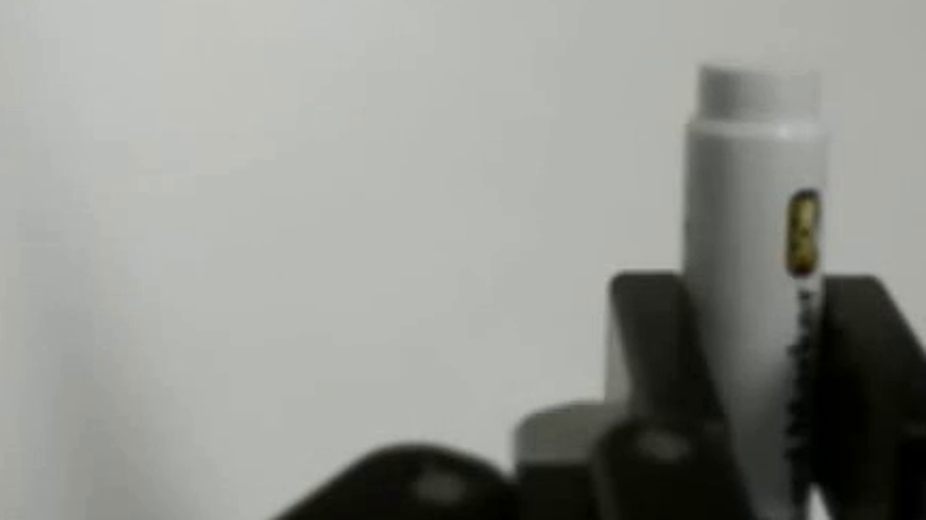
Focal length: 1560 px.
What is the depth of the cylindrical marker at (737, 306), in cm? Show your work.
Actual size ≈ 1.3 cm
Edges: (691, 304), (819, 310)
Size in the image = √((819 − 691)² + (310 − 304)²) = 128 px
Distance from the camera = focal length × actual size / size in the image = 1560 × 1.3 / 128 = 15.8 cm
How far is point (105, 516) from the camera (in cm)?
29.7
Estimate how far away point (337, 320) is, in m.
0.323
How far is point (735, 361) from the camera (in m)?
0.158
